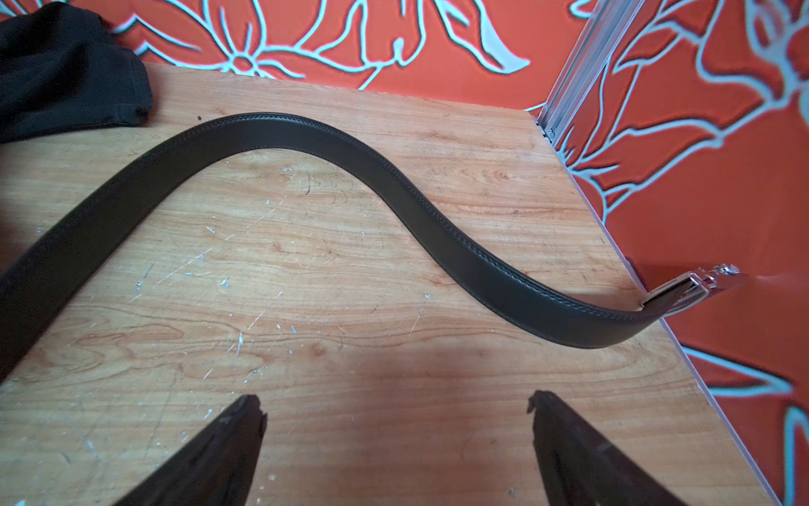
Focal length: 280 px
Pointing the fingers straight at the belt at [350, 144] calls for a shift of 46 mm to the left and 52 mm up.
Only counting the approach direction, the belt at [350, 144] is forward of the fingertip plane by 210 mm.
